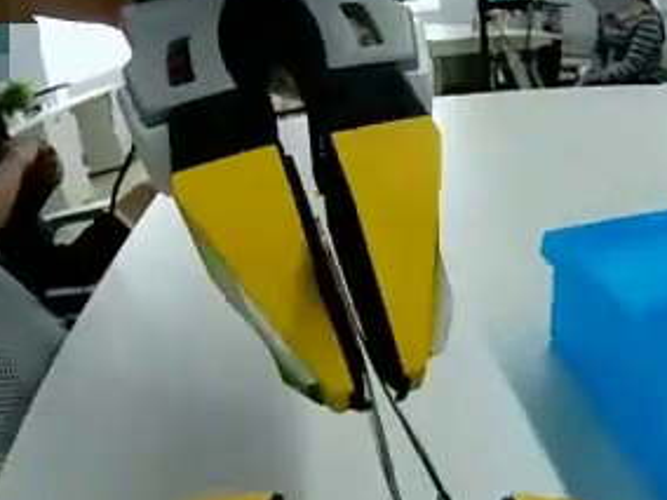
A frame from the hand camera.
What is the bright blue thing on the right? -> A box-like object, perhaps a bin
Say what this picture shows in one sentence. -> A yellow and black robotic-style gripper is seen above a white table, with a blue box-like object to the right and people in the background.
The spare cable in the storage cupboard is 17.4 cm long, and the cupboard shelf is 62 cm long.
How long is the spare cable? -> 17.4 cm
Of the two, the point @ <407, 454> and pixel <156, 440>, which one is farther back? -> pixel <156, 440>
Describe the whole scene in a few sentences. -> A gripper with yellow and black fingers hangs over a white table, with thin, dark-edged strips extending below its tips. A bright blue box-like object sits on the right side of the table. In the blurry background there are people, white furniture and a bit of green plant, suggesting an office or lab.
